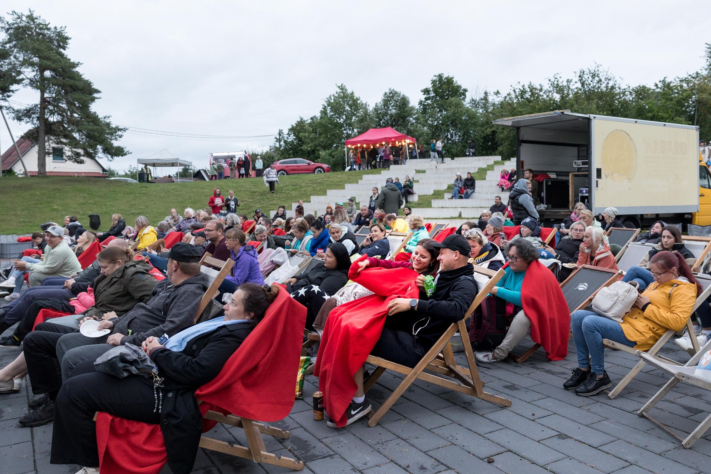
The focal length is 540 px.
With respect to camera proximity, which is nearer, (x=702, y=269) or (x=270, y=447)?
(x=270, y=447)

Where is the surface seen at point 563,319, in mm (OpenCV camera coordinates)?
(1924, 758, 4974)

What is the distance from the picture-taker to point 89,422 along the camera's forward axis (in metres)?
2.73

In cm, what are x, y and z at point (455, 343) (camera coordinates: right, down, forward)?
(107, 114, 576)

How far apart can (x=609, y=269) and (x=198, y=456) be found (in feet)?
14.2

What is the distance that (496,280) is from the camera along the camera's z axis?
380cm

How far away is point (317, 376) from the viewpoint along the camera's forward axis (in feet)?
14.2

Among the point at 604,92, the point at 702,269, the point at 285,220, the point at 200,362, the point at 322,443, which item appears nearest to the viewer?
the point at 200,362

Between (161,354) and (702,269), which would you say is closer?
(161,354)

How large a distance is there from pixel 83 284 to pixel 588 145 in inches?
371

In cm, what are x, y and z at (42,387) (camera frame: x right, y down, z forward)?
(-223, 107, 384)

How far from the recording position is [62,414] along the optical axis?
2750mm

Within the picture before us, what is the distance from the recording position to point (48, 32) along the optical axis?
31029mm

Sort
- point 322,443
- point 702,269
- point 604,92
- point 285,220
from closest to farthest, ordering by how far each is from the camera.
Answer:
point 322,443, point 702,269, point 285,220, point 604,92

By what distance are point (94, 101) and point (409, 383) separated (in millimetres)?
33739

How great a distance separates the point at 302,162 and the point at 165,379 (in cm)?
3447

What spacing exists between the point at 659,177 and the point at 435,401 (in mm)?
10373

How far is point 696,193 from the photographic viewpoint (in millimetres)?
13064

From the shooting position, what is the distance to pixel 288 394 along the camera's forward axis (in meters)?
3.03

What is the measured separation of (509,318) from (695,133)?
10.6m

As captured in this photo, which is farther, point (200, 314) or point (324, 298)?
point (324, 298)

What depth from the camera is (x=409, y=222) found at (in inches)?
337

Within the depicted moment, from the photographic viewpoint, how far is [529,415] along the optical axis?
12.2 ft
